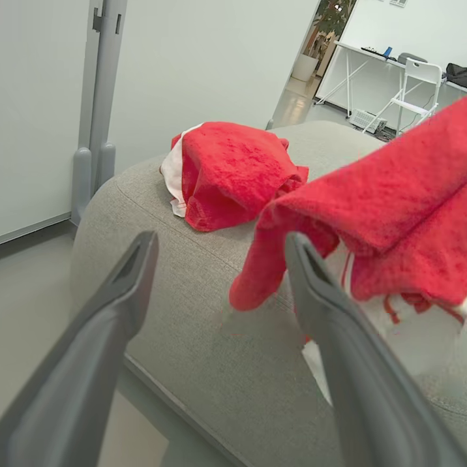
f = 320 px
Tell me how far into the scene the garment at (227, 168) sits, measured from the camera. About 34 cm.
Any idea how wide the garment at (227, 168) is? About 14 cm.
